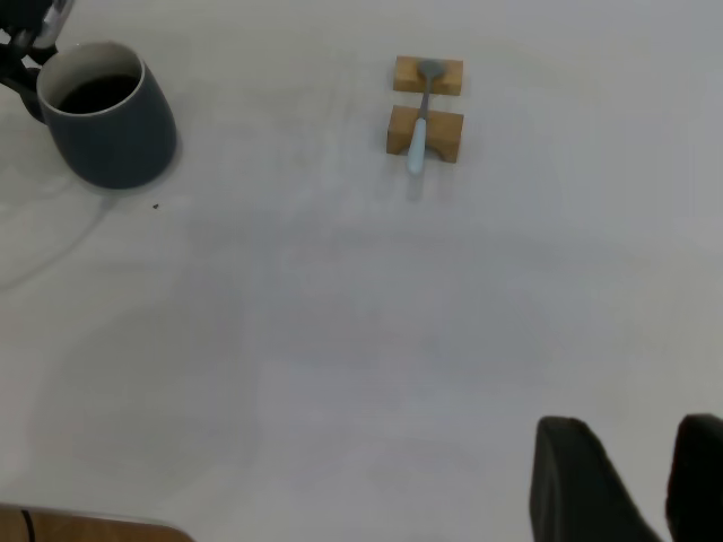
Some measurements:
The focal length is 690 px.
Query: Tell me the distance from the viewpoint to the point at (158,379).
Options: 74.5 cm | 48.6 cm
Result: 48.6 cm
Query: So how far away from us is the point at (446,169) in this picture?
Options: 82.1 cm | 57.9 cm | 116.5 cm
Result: 57.9 cm
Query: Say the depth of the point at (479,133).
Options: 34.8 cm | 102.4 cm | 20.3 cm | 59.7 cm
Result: 59.7 cm
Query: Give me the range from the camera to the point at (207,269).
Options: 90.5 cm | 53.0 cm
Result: 53.0 cm
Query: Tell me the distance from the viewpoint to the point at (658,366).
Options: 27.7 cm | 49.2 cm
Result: 49.2 cm
